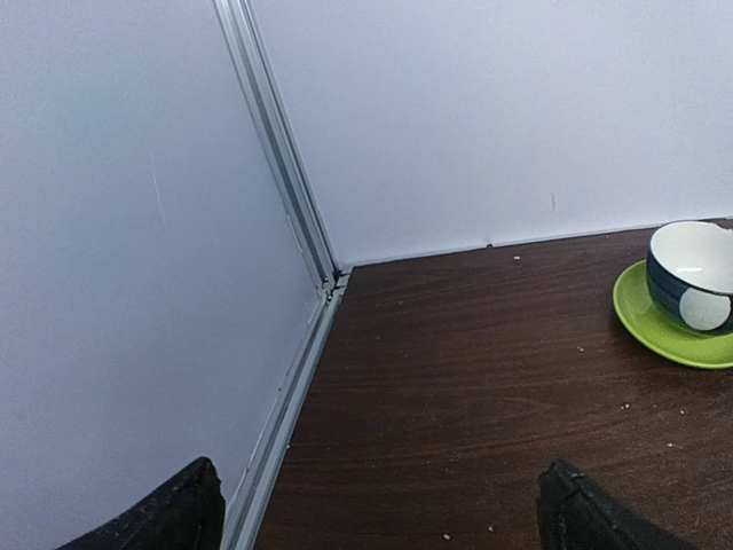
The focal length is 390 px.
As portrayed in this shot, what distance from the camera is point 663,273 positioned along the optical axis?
232mm

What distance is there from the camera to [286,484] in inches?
9.91

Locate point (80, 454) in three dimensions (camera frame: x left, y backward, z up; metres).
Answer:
(0.162, -0.155, -0.092)

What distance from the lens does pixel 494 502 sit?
0.20 metres

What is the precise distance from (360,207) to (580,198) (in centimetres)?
28.2

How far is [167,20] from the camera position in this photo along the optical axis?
256mm

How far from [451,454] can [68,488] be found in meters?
0.24

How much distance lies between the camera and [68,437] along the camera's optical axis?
0.15 meters

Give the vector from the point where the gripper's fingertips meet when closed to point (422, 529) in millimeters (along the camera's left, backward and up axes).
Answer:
(-27, -107, -94)

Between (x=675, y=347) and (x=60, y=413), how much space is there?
0.41 m

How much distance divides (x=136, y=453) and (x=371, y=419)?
17.3cm

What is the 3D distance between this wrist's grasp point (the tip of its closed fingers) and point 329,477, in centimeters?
18.0

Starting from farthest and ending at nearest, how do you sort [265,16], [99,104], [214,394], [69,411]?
1. [265,16]
2. [214,394]
3. [99,104]
4. [69,411]

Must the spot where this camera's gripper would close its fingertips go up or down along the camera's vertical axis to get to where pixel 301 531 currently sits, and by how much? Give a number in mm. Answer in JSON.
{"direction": "down", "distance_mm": 108}

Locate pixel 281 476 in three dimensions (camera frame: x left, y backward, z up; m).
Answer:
(0.071, -0.259, -0.142)

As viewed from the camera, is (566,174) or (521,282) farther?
(566,174)

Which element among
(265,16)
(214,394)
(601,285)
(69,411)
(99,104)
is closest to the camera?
(69,411)

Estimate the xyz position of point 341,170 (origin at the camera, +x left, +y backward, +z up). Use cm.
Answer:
(4.2, -46.2, 14.4)

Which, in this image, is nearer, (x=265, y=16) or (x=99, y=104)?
(x=99, y=104)

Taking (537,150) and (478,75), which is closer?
(478,75)

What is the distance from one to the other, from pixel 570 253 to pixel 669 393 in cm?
21.6

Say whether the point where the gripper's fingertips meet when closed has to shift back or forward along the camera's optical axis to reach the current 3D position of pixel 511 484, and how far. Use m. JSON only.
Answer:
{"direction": "forward", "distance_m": 0.117}

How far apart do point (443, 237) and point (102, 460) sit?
436 mm

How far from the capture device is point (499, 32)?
347 mm

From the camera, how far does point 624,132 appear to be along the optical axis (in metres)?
0.37

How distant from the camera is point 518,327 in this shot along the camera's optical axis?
33.0 centimetres

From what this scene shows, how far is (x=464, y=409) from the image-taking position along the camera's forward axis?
10.72 inches
